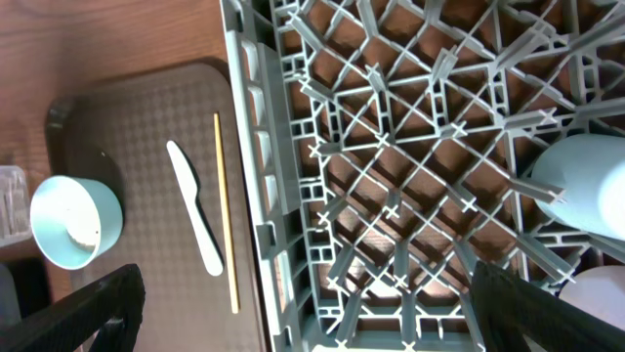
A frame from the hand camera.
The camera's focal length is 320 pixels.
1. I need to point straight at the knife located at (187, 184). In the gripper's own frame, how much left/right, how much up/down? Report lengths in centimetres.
It's 14.9 cm left and 9.9 cm down.
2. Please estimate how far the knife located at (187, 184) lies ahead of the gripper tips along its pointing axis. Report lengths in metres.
Approximately 0.271 m.
